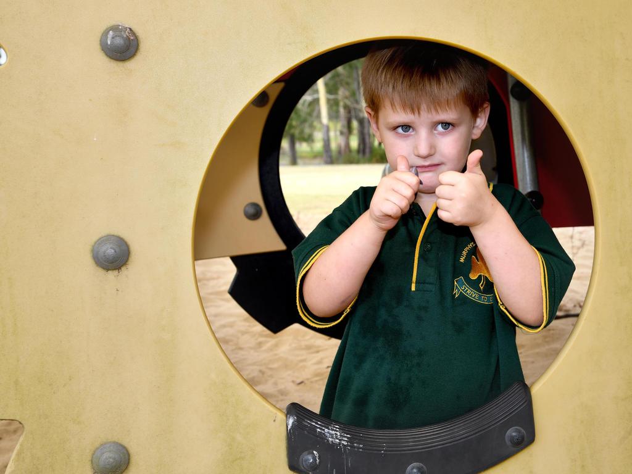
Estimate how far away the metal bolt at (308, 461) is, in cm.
78.6
